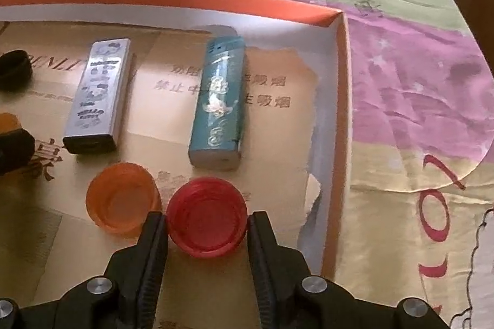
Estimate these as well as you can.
(1) Is the small box at pixel (217,127) narrow enough for the fingers, given they open to 2 in? Answer yes or no.
Solution: yes
(2) From the small box at pixel (217,127) to the red cap at pixel (205,212): what is the 3D move in camera-relative left/right, up/down and forward/back? Report lengths in inches. Count left and up and forward as positive.
Solution: (+0.2, -1.2, -1.0)
